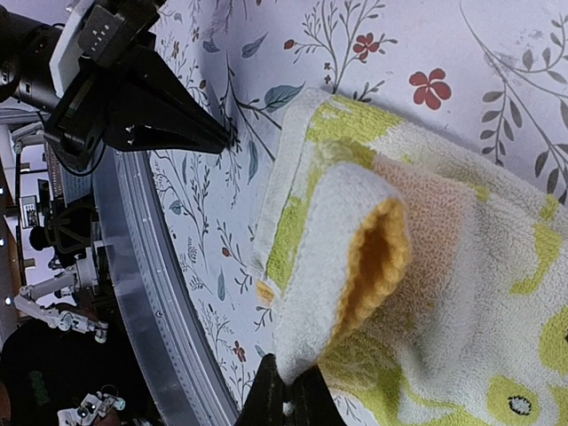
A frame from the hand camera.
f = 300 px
1. Need depth of pixel (x=141, y=119) from the camera.
The camera is separated from pixel (x=141, y=119) by 15.6 cm.
2. Length of the straight line joining pixel (x=548, y=184) and pixel (x=365, y=134)?
The distance from pixel (x=548, y=184) to pixel (x=365, y=134) is 7.0 cm.
3. Of the two, pixel (x=365, y=134) and pixel (x=303, y=387), which is closest to the camera?
Looking at pixel (x=365, y=134) and pixel (x=303, y=387), what sits nearer the lens is pixel (x=303, y=387).
